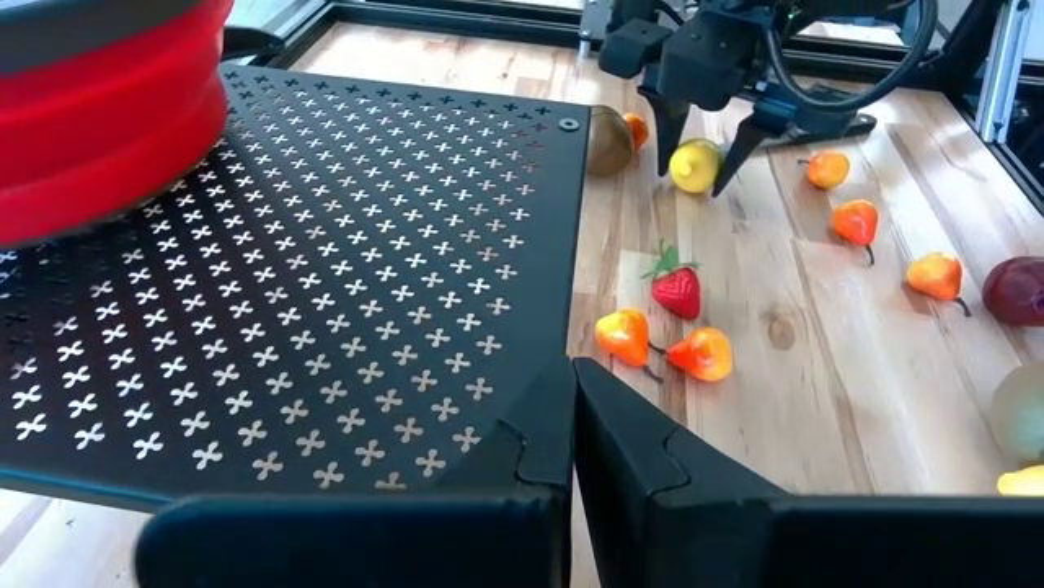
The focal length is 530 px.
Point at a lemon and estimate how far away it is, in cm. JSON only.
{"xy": [695, 164], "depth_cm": 42.8}
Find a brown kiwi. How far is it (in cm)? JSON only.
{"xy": [609, 139], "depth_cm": 44.2}
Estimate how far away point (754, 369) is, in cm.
33.3
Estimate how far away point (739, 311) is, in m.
0.365
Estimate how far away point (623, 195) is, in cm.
44.7
